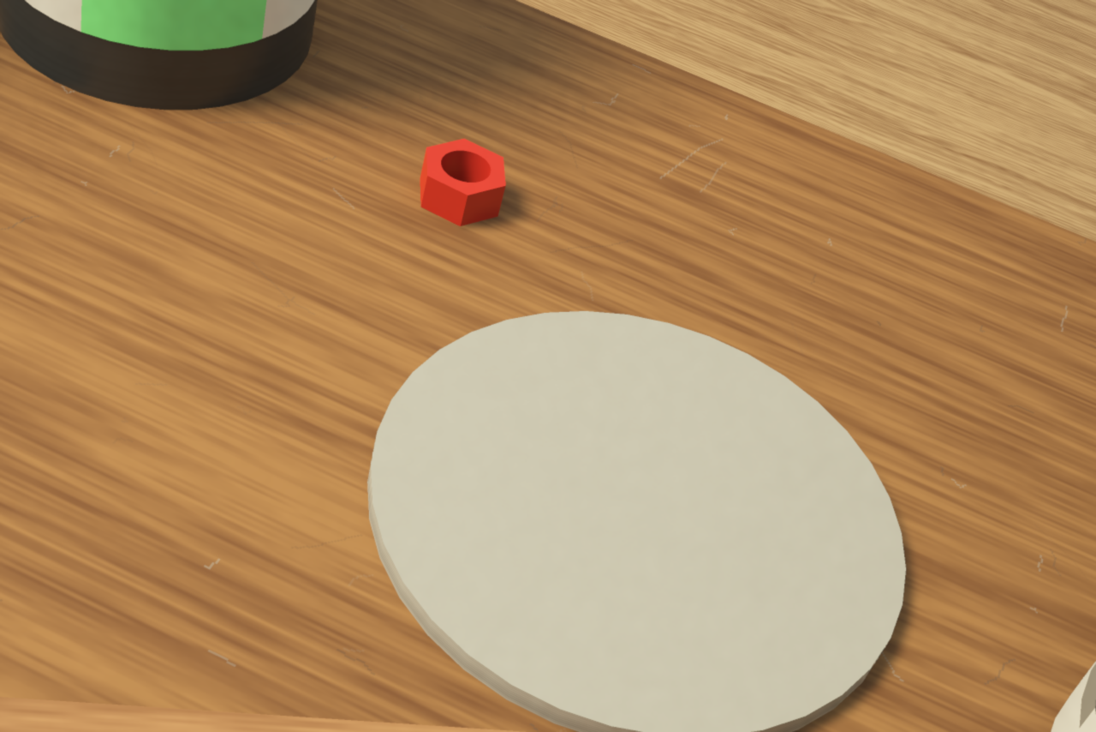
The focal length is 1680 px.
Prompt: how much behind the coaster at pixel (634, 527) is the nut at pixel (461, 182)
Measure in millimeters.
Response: 50

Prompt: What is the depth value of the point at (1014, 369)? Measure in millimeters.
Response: 348

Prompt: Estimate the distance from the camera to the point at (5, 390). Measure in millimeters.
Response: 285

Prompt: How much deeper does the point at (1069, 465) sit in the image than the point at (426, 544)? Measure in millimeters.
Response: 55

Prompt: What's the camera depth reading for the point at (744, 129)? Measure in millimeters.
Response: 389

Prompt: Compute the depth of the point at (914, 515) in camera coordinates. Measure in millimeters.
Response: 311

